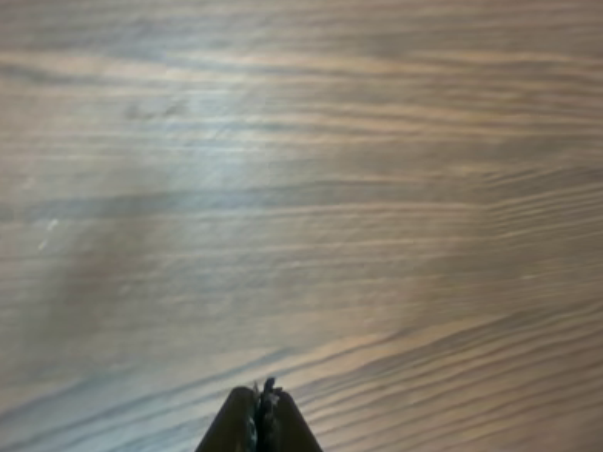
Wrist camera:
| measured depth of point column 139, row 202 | 10.0 inches. |
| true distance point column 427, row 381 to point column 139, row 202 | 8.0 inches. |
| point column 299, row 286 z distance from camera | 11.1 inches. |
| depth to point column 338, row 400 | 11.6 inches. |
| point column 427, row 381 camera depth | 12.3 inches. |
